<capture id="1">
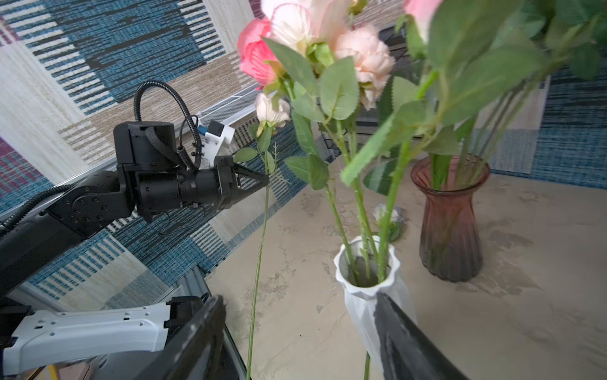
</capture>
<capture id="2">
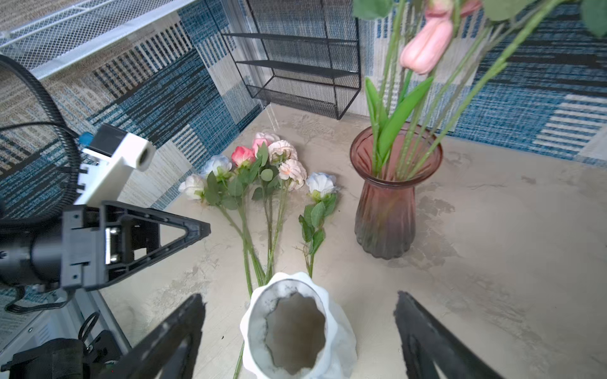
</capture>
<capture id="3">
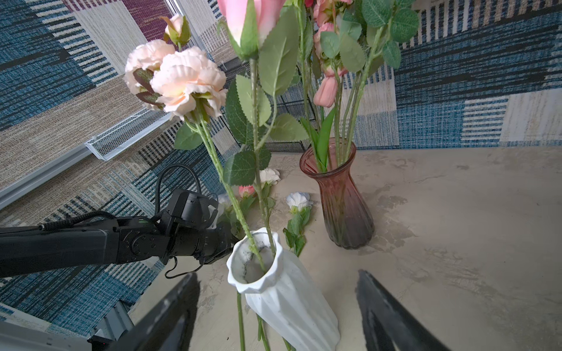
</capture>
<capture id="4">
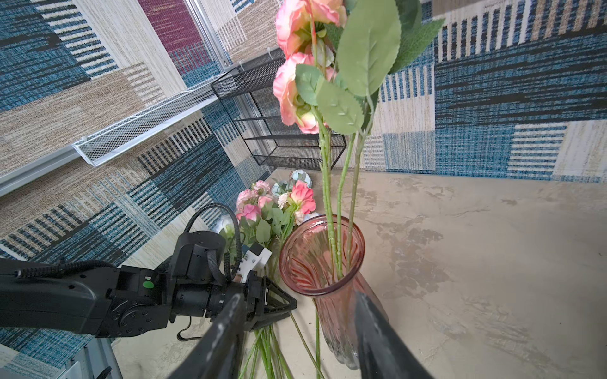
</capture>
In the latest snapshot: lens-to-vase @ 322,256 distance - 27.1 cm.
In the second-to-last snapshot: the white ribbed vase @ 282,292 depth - 21.5 cm.
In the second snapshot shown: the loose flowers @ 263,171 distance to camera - 52.2 cm.
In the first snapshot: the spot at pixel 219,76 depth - 66.2 cm.
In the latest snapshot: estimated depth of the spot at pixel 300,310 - 41.9 cm.
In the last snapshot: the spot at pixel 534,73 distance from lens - 38.0 cm.
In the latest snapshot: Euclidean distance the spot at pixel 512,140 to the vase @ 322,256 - 49.1 cm.
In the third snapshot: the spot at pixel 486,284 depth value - 30.5 cm.
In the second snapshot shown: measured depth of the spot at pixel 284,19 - 57.4 cm.
